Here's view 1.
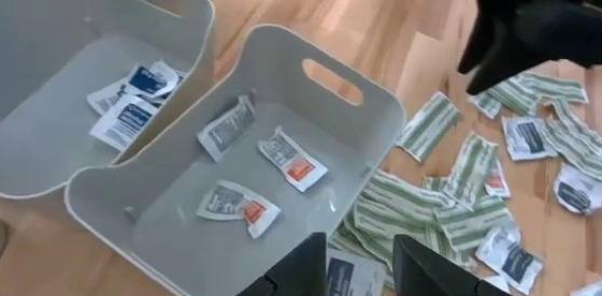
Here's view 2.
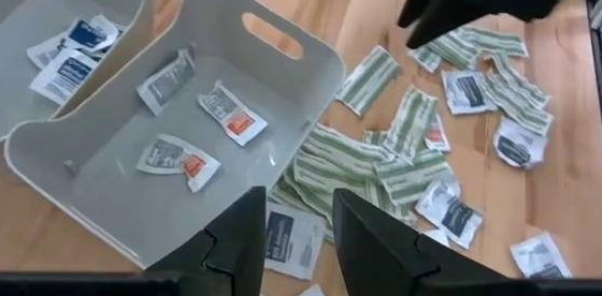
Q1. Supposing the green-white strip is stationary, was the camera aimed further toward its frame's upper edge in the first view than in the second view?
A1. yes

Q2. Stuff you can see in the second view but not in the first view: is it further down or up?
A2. down

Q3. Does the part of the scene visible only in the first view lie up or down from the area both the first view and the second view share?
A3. up

